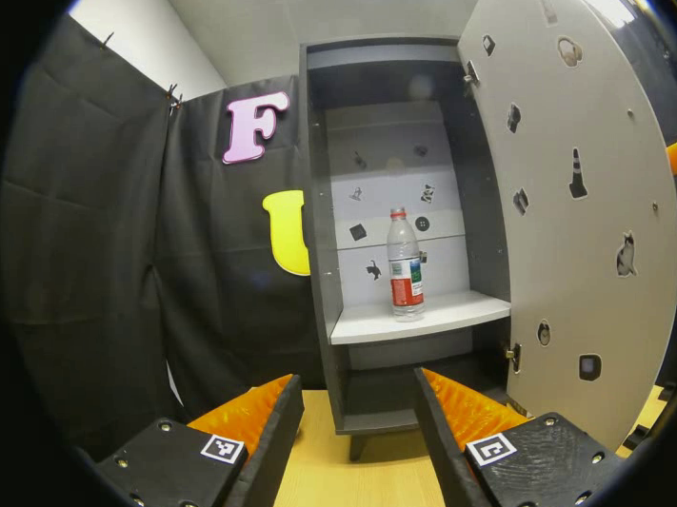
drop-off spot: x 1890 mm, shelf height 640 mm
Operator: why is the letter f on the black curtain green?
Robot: it's not green, it's pink
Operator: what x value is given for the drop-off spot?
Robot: the drop-off spot's x value is 1890 mm.
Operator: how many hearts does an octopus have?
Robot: three
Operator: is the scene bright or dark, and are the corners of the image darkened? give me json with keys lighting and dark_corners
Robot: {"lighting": "bright", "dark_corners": true}
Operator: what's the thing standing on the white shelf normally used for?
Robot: holding drinks
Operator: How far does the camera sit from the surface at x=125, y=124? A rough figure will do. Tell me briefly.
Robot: 115 centimetres, roughly.
